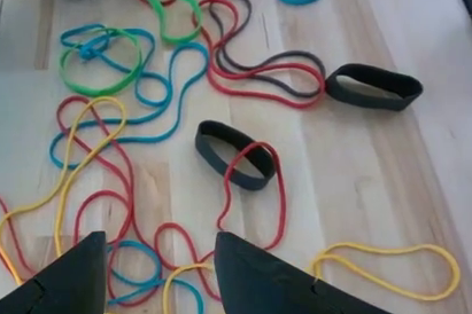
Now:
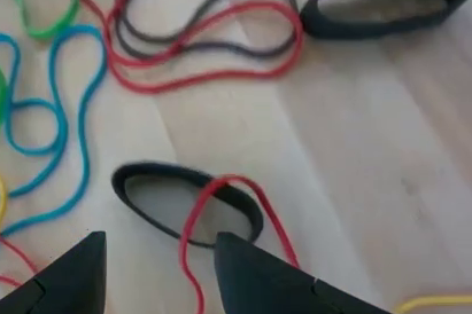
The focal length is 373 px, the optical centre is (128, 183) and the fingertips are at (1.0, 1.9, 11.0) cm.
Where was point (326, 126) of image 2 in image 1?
[322, 143]
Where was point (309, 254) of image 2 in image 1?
[292, 205]
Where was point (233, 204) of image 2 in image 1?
[255, 165]
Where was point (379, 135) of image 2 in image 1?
[349, 158]
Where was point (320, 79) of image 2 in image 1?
[326, 118]
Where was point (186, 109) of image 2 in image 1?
[245, 109]
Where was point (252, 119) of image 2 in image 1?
[281, 126]
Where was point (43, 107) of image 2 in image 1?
[160, 80]
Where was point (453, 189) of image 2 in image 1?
[380, 196]
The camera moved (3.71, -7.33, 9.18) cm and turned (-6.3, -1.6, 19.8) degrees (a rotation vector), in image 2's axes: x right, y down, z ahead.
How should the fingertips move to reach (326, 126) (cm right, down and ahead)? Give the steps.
In image 1: (322, 143)
Lens distortion: small
With the camera's turn undone = (322, 143) rotated by (6.3, 1.6, -19.8) degrees = (307, 32)
Disparity in y = 32 − 126 = -94 px
Pixels from centre = 32 − 183 = -151 px
Depth = (focal length × move down − pixels from centre × move ahead) / disparity = (373 × (-7.33) − (-151) × 9.18) / (-94) = (-2734.09 − (-1386.18)) / (-94) = -1347.91 / (-94) = 14.3 cm
Right of the camera = (x − centre x) × depth / focal length = (326 − 128) × 14.3 / 373 = 7.6 cm
Down from the camera = (y − centre y) × depth / focal length = (126 − 183) × 14.3 / 373 = -2.2 cm
From the fingertips = (right, down, depth) − fingertips = (7.6, -2.2, 14.3) − (1.0, 1.9, 11.0) = (6.6, -4.1, 3.3) cm
Would closing now pinch that exact spot? no
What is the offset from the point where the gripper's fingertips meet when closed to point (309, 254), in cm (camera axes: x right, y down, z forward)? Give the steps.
In image 1: (292, 205)
Lens distortion: small
With the camera's turn undone = (292, 205) rotated by (6.3, 1.6, -19.8) degrees = (296, 105)
Disparity in y = 105 − 254 = -149 px
Pixels from centre = 105 − 183 = -78 px
Depth = (focal length × move down − pixels from centre × move ahead) / disparity = (373 × (-7.33) − (-78) × 9.18) / (-149) = (-2734.09 − (-716.04)) / (-149) = -2018.05 / (-149) = 13.5 cm
Right of the camera = (x − centre x) × depth / focal length = (309 − 128) × 13.5 / 373 = 6.6 cm
Down from the camera = (y − centre y) × depth / focal length = (254 − 183) × 13.5 / 373 = 2.6 cm
From the fingertips = (right, down, depth) − fingertips = (6.6, 2.6, 13.5) − (1.0, 1.9, 11.0) = (5.6, 0.7, 2.5) cm
Would closing now pinch that exact spot? no
